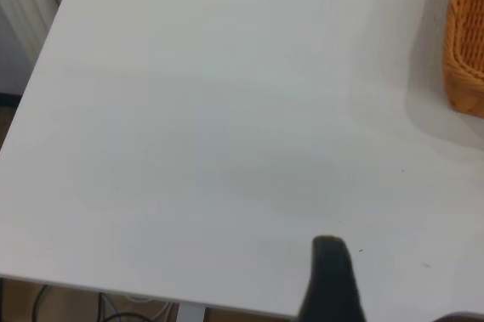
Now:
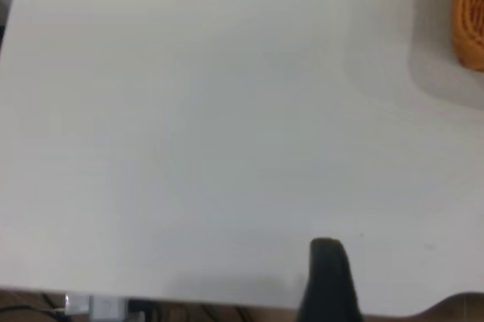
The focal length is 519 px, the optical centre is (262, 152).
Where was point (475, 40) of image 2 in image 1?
[466, 70]
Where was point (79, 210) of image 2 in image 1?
[89, 210]
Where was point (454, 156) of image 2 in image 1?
[447, 186]
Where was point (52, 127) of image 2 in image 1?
[73, 135]
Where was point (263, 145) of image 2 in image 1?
[269, 164]
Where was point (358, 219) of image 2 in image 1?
[357, 236]
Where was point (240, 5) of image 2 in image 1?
[256, 47]
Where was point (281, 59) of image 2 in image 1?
[291, 93]
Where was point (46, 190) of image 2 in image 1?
[60, 191]
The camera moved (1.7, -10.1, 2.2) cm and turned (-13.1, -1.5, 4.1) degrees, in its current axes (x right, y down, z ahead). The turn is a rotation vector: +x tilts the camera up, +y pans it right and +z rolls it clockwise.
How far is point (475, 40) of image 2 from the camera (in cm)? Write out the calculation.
Match in image 1: (466, 70)
Lens distortion: small
Corrected for the turn = (466, 70) rotated by (13.1, 1.5, -4.1) degrees = (485, -77)
Disparity in y = -77 - 40 = -117 px
Pixels from centre = -77 - 152 = -229 px
Depth = (focal length * move down - pixels from centre * move ahead) / disparity = (519 * (-10.1) - (-229) * 2.2) / (-117) = (-5241.9 - (-503.8)) / (-117) = -4738.1 / (-117) = 40.5 cm
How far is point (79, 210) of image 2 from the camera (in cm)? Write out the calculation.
Match in image 1: (89, 210)
Lens distortion: small
Corrected for the turn = (89, 210) rotated by (13.1, 1.5, -4.1) degrees = (105, 103)
Disparity in y = 103 - 210 = -107 px
Pixels from centre = 103 - 152 = -49 px
Depth = (focal length * move down - pixels from centre * move ahead) / disparity = (519 * (-10.1) - (-49) * 2.2) / (-107) = (-5241.9 - (-107.8)) / (-107) = -5134.1 / (-107) = 48.0 cm
